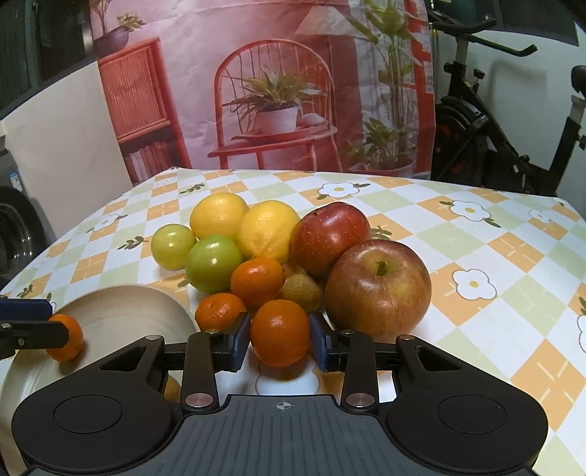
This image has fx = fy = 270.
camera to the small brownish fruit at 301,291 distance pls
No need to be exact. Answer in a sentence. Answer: Along the camera's viewing axis, the small brownish fruit at 301,291 is 7 in out.
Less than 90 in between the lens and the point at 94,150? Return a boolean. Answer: true
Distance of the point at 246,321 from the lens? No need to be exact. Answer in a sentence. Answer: As far as I can tell, the point at 246,321 is 5 in from the camera.
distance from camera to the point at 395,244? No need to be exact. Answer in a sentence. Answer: The distance from the camera to the point at 395,244 is 6 in.
